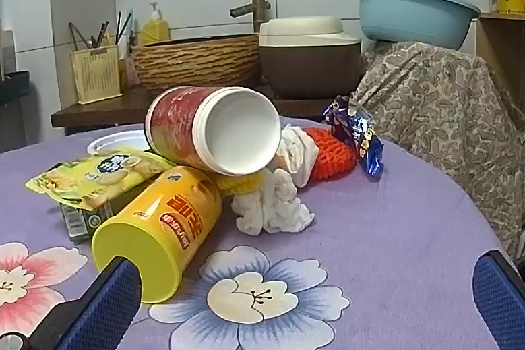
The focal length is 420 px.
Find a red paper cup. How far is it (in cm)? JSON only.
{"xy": [225, 129], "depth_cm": 29.3}
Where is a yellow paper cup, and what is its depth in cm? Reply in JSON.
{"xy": [162, 230], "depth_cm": 26.4}
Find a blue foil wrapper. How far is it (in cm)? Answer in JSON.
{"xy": [348, 121], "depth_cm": 47.1}
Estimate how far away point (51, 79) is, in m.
1.01
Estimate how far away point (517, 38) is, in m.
1.32
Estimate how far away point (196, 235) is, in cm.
30.2
